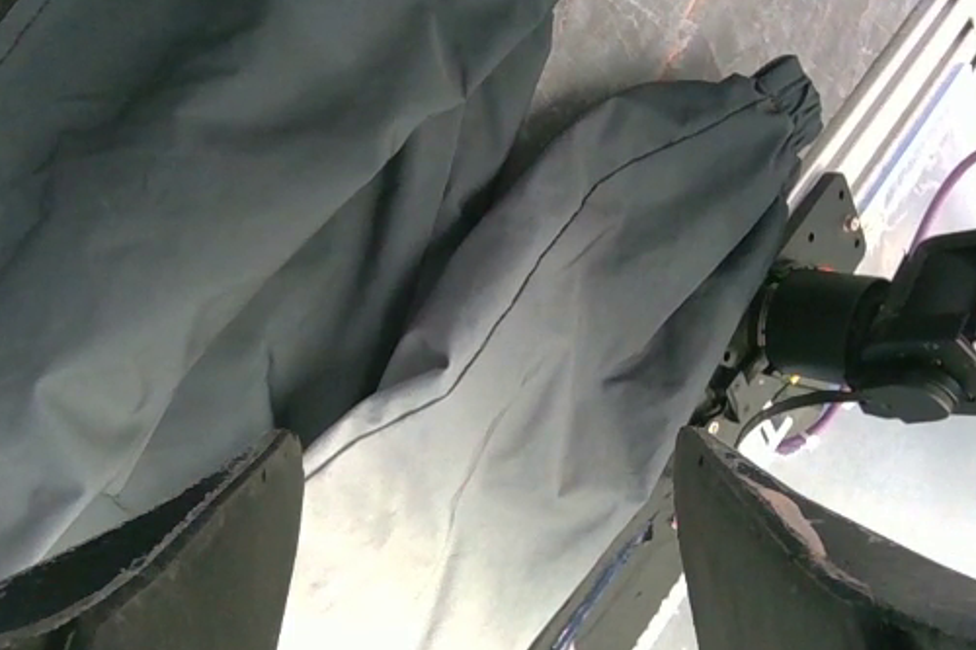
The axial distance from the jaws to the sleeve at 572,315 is 15.4 centimetres.
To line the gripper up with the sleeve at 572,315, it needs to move 3.6 centimetres to the right.
